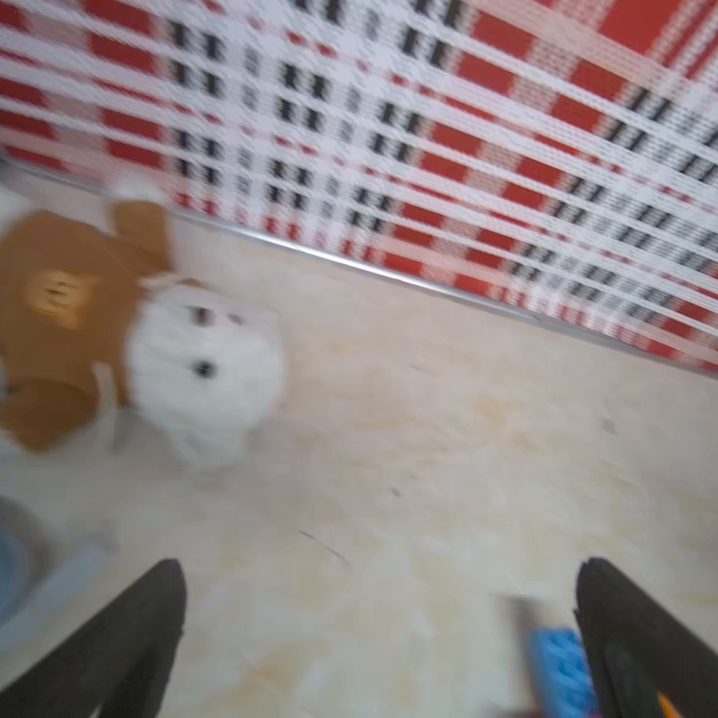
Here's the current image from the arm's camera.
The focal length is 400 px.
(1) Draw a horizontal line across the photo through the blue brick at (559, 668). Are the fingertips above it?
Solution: yep
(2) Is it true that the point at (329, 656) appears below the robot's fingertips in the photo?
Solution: yep
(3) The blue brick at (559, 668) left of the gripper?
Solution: nope
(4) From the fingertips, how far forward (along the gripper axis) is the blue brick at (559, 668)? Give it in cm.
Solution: 9.2 cm
